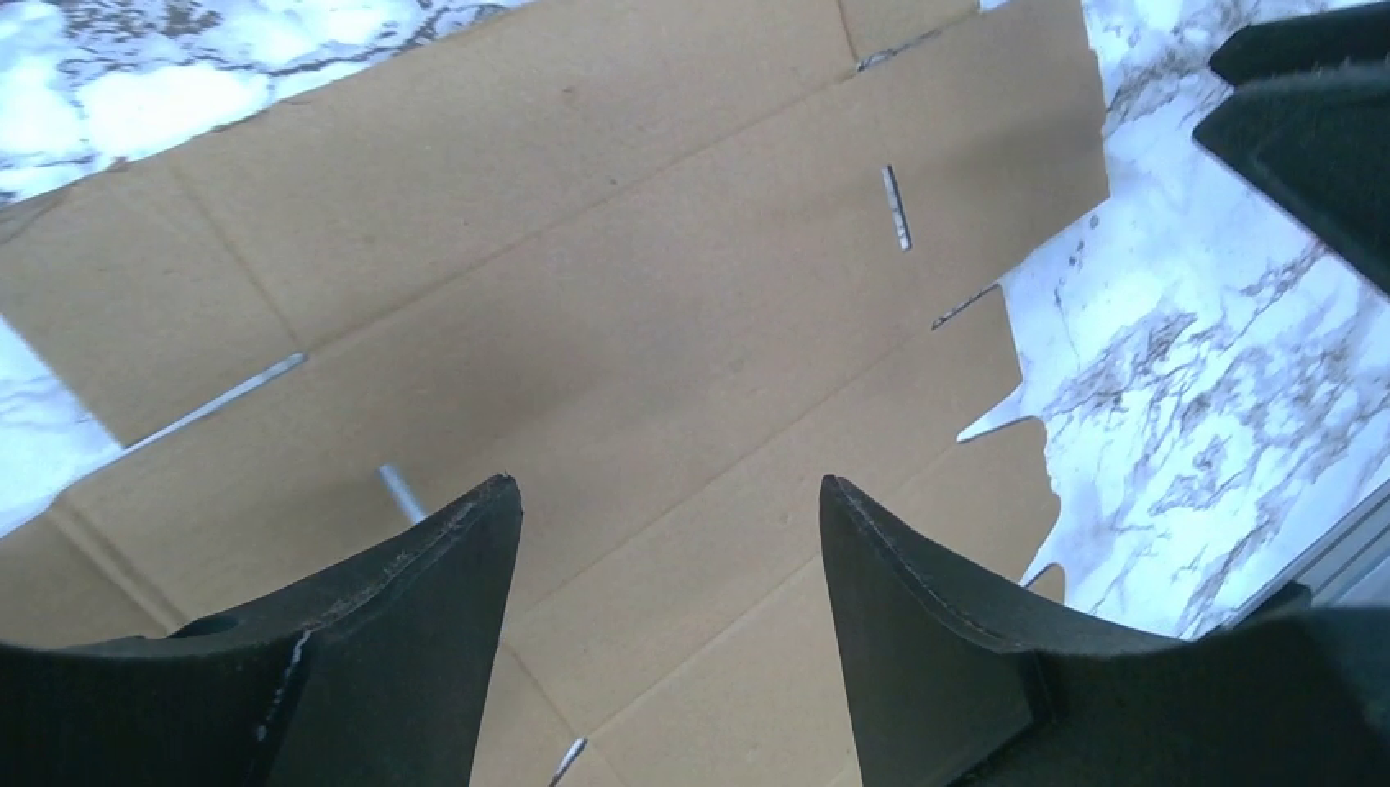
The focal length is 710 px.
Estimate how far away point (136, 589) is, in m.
0.156
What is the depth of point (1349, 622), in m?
0.035
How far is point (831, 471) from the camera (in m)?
0.249
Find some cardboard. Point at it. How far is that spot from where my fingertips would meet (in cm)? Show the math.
Where the fingertips would meet: pixel (667, 491), depth ≈ 14.9 cm
Cardboard: pixel (610, 307), depth ≈ 19.7 cm
Forward = object depth - fingertip depth = 19.7 - 14.9 = 4.8 cm
Right of the fingertips ≈ -1.8 cm
Down from the fingertips ≈ -4.5 cm
Distance = √(forward² + right² + down²) = √(4.8² + (-1.8)² + (-4.5)²) = 6.8 cm
